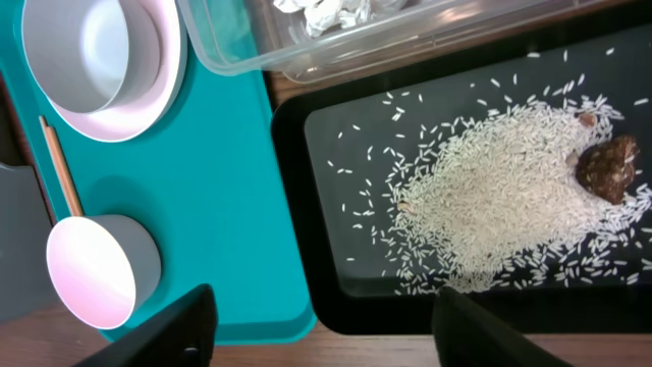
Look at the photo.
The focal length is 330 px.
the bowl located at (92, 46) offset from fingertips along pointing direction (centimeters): 27.5
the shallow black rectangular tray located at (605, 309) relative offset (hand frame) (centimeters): right: 18.5, down: 9.4, forward: 9.0
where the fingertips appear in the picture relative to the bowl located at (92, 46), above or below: below
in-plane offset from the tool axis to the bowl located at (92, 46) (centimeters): left: 22.9, up: 5.9
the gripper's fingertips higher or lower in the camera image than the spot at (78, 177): lower
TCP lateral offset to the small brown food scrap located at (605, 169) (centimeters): right: 16.7
